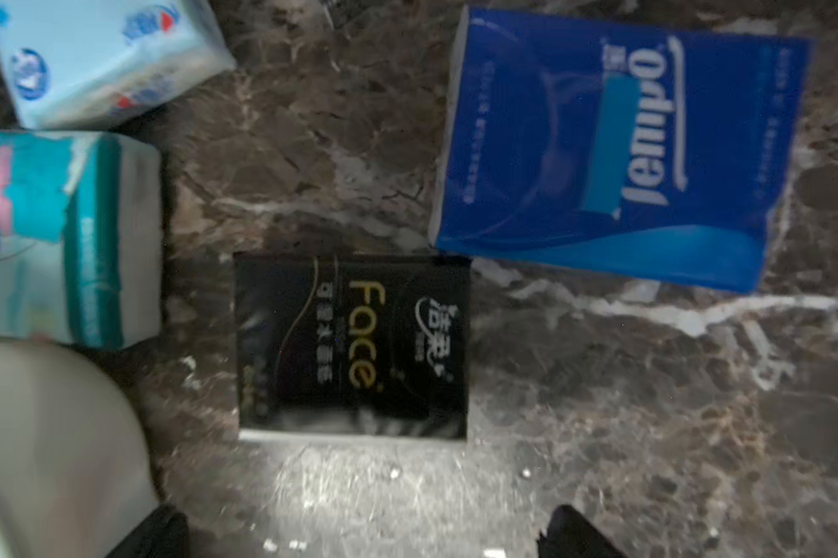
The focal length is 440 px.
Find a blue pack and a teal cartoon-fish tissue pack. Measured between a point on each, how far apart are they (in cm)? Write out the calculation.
Blue pack: pixel (616, 149), depth ≈ 9.7 cm
Teal cartoon-fish tissue pack: pixel (9, 233), depth ≈ 11.2 cm
Difference across the image ≈ 14.9 cm
Depth difference = 11.2 - 9.7 = 1.5 cm
Total distance = sqrt(difference across the image^2 + depth difference^2) = sqrt(14.9^2 + 1.5^2) = 15.0 cm
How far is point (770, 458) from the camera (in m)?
0.13
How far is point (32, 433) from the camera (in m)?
0.10
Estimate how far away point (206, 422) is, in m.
0.15
